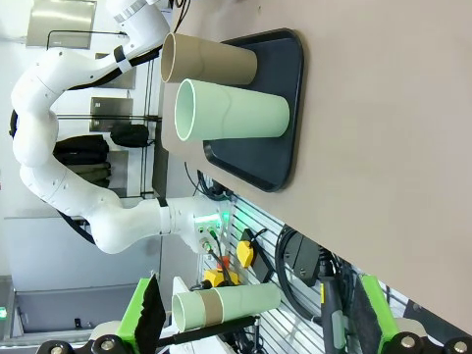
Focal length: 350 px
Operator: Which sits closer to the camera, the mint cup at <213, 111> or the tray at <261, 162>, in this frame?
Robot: mint cup
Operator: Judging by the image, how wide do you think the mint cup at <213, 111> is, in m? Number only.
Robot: 0.071
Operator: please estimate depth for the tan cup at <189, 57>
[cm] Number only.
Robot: 54.1
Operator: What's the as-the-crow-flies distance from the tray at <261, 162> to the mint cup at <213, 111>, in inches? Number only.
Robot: 6.9
